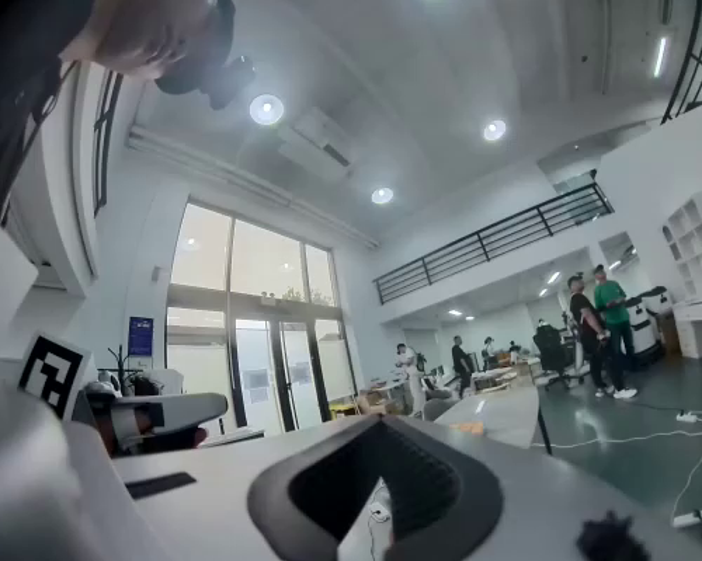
Q: How long would a straight line from the table @ 494,414 to pixel 313,303 be? Give it in metres. Number only.
A: 3.99
Q: Distance of the table @ 494,414 from the lens? Give it in metres. Number only.
A: 0.92
Q: Estimate the depth separation of pixel 449,152 relative to pixel 513,253. Give it in metres. Number only.
A: 0.70
Q: Is it pixel 458,181 or pixel 313,303 that's farther from the camera?
A: pixel 458,181
Q: how far away is pixel 440,212 from the camera in this shot
Give it in metres. Number only.
A: 5.34
Q: Work out how far pixel 548,223 is from the camera's viewpoint. Give it in metres. Number only.
A: 3.43
Q: what is distance of pixel 364,177 to the camera
Give it in metres. Number only.
A: 5.05
